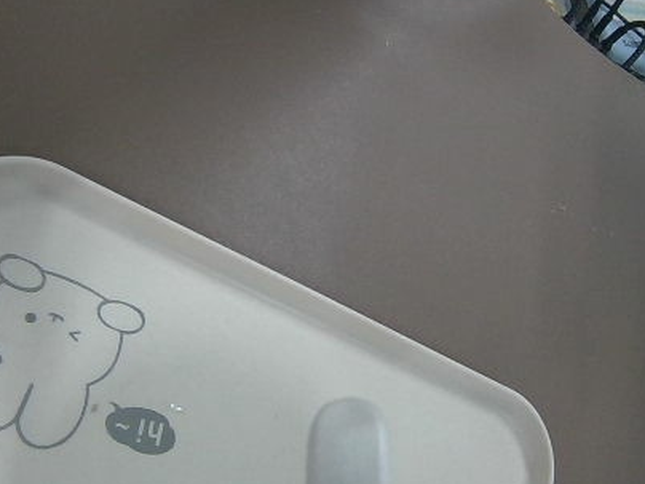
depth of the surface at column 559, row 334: 0.422 metres.
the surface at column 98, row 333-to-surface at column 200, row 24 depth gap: 0.067 metres.
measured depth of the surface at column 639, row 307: 0.466 metres.
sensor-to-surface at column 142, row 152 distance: 0.319 metres.
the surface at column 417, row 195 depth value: 0.396 metres.
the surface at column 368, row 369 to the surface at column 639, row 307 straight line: 0.213 metres.
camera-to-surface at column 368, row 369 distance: 0.346 metres.
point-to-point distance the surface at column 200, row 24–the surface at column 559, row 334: 0.256 metres.
